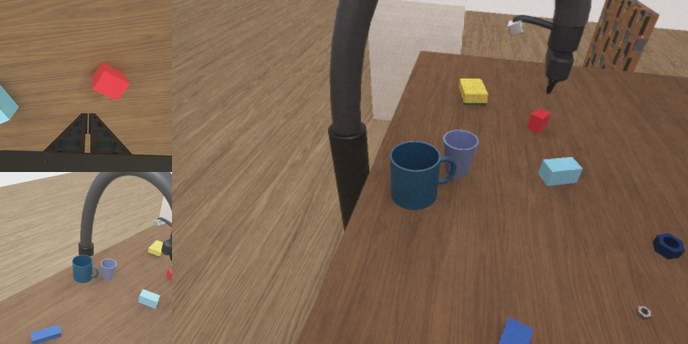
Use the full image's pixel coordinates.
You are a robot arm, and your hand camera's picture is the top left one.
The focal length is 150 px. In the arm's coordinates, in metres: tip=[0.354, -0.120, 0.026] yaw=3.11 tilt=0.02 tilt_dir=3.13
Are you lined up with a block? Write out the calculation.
Block: pixel (109, 81)
Spot straight below the gripper: (88, 73)
Error right in the image ~ 0.031 m
Error up in the image ~ 0.005 m (measured parallel to the ground, though from here the point appears below the landing spot)
Image right, in the arm's axes = (cos(yaw), sin(yaw)) = (cos(3.11), sin(3.11)) = (-1.000, 0.032)
Image up, in the arm's axes = (-sin(yaw), cos(yaw)) = (-0.032, -1.000)
Move = error right * image right + error up * image up = 0.031 * (-1.000, 0.032) + 0.005 * (-0.032, -1.000) = (-0.031, -0.004) m
Goal = tip + move = (0.354, -0.120) + (-0.031, -0.004) = (0.323, -0.124) m
Length of the move = sqrt((-0.031)**2 + (-0.004)**2) = 0.031 m
Lined up (within 0.02 m)? 0.031 >= 0.02, so no
